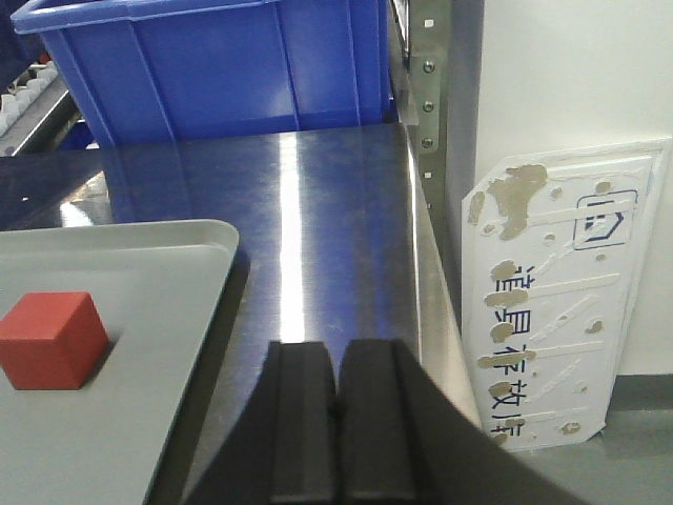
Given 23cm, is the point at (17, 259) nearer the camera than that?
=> No.
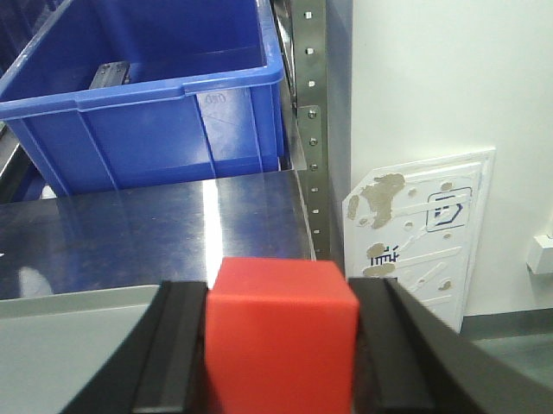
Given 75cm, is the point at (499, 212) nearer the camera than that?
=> No.
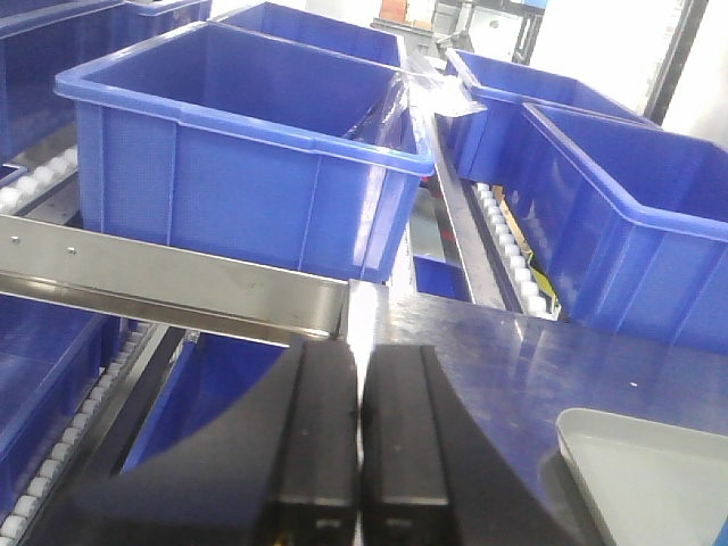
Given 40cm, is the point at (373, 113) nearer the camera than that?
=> No.
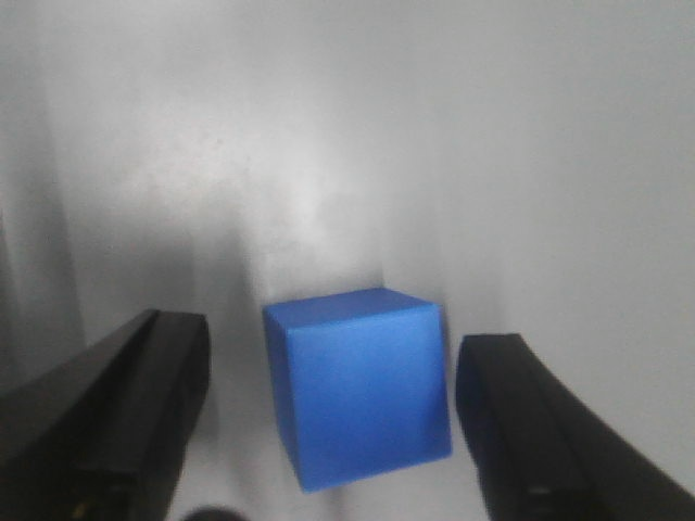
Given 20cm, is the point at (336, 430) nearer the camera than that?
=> Yes.
